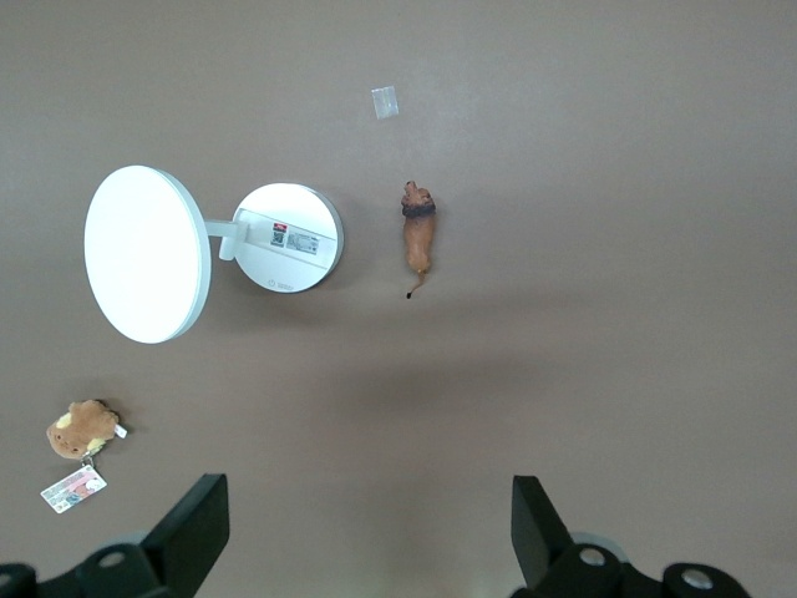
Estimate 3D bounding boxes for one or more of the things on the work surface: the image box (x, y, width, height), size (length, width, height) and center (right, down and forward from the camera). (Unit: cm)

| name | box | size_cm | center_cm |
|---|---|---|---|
| white round lamp | [85, 166, 259, 178] | [14.4, 11.4, 25.9] | [-14.3, -4.7, 42.8] |
| brown plush keychain | [401, 181, 35, 118] | [12.2, 3.1, 7.1] | [2.2, -5.9, 51.0] |

